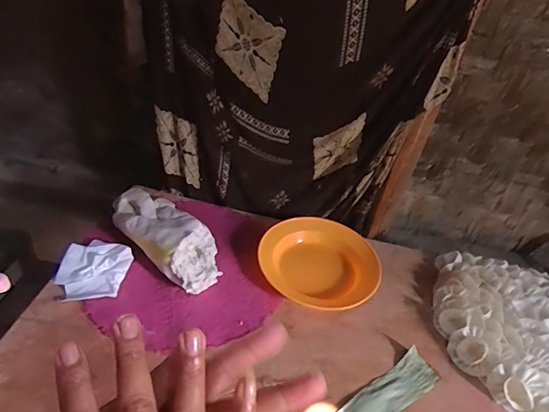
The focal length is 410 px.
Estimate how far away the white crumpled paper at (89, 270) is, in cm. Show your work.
Opposite edges: (57, 270), (128, 270)
True size ≈ 11.6 cm
Apparent size = 128 - 57 = 71 px
Depth = focal length · true size / apparent size = 410 · 11.6 / 71 = 67.0 cm
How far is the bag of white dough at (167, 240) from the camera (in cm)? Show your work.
Opposite edges: (126, 191), (216, 282)
True size ≈ 22.6 cm
Apparent size = √((216 - 126)² + (282 - 191)²) = 128 px
Depth = focal length · true size / apparent size = 410 · 22.6 / 128 = 72.4 cm
